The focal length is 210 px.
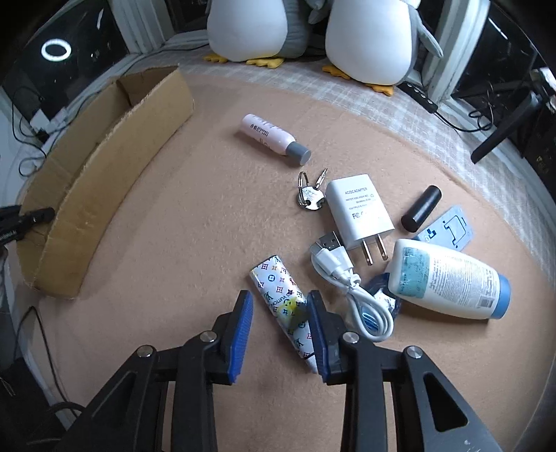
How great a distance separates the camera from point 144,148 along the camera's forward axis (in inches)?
6.43

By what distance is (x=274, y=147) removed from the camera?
171mm

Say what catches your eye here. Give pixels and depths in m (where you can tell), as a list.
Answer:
- patterned white tube (278, 292): 0.129 m
- pink bottle (268, 137): 0.168 m
- white USB cable (351, 289)
- black cylinder (420, 209): 0.144 m
- blue card (448, 230): 0.146 m
- box (104, 173): 0.130 m

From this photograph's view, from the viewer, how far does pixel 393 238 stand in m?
0.152

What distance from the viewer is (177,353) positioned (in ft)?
0.232

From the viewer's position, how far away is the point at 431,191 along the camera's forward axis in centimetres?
14.9

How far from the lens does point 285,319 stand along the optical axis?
0.126 metres

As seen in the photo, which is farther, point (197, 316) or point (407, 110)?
point (407, 110)

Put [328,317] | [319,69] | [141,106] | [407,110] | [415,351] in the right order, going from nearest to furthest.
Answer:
[415,351] < [328,317] < [141,106] < [407,110] < [319,69]

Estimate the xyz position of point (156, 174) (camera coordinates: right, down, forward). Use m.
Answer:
(-0.122, -0.067, 0.181)

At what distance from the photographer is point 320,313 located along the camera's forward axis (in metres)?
0.093

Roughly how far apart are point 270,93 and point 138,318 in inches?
10.74

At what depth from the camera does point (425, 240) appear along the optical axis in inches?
5.58

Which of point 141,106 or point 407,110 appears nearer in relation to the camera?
point 141,106

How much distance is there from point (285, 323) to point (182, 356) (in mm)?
73

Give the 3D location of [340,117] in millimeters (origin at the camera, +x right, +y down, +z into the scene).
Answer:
(66, -133, 195)

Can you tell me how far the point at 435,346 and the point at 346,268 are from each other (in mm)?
106

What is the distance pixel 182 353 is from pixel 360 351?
0.065m
